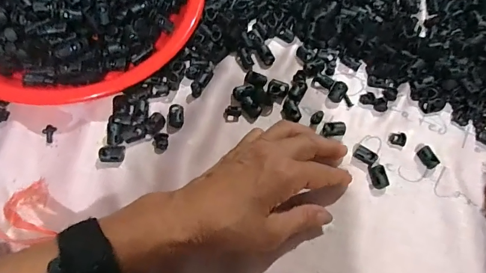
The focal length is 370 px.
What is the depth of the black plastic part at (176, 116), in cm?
34.4
